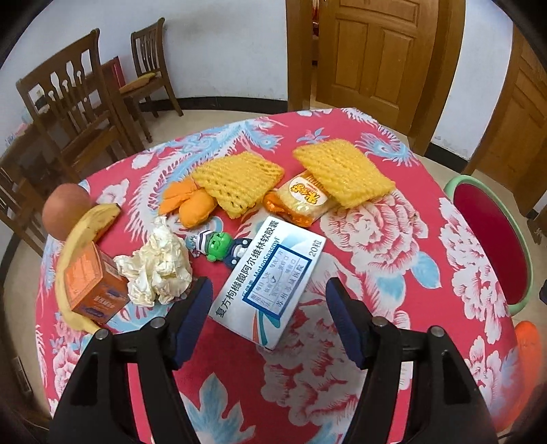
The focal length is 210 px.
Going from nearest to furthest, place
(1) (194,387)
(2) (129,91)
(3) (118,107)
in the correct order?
(1) (194,387)
(3) (118,107)
(2) (129,91)

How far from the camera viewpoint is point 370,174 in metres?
0.18

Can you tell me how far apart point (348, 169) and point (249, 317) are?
146mm

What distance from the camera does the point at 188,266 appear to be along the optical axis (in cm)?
13.9

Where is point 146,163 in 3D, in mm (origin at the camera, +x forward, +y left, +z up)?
(250, 177, 90)

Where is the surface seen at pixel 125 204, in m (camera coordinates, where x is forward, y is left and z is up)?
(0.208, 0.177, 0.027)

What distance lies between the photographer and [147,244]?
13.7 cm

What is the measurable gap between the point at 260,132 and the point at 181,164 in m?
0.12

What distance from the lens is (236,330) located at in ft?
0.39

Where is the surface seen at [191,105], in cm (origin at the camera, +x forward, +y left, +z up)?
(149.6, 69.3, 104.3)

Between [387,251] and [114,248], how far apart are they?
26.6cm

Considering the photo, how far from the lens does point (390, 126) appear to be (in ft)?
4.12

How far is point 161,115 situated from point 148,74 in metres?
0.49

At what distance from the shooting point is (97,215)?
166 mm

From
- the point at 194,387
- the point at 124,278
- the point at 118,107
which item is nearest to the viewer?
the point at 194,387

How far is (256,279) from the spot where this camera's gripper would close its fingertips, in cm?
1.1

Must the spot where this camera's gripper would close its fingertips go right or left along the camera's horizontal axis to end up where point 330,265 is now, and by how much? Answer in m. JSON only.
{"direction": "right", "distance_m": 0.046}

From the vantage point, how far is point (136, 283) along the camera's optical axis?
4.91 inches

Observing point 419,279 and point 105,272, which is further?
point 419,279

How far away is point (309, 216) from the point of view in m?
0.17

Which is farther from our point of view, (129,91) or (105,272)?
(129,91)

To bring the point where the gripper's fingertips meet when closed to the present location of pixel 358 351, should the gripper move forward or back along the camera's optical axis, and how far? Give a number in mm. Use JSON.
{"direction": "back", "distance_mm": 65}

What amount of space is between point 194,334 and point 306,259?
88 mm

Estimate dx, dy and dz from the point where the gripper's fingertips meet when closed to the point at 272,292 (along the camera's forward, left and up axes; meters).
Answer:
(0.000, 0.000, -0.008)

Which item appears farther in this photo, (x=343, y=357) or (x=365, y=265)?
(x=365, y=265)

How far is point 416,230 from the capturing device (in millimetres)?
174

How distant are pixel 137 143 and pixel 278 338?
140.8 centimetres
